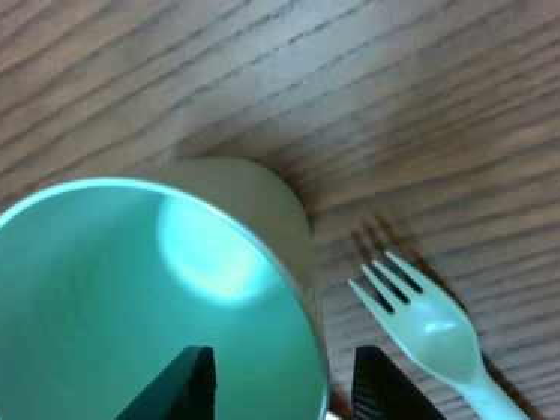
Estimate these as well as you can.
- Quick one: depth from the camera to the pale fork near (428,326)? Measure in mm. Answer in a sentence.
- Seen from the camera, the pale fork near (428,326) lies at a depth of 167 millimeters.
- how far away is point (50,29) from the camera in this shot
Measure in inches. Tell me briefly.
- The range from the camera to point (50,29) is 7 inches.
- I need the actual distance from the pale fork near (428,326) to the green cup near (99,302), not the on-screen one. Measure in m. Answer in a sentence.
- Going straight from the pale fork near (428,326) to the green cup near (99,302) covers 0.11 meters.
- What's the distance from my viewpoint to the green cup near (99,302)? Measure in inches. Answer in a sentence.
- From where the picture was taken, the green cup near (99,302) is about 6 inches away.
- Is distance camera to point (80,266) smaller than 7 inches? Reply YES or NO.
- YES
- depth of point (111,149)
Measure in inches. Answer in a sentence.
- From where the picture was taken, point (111,149) is about 7 inches away.
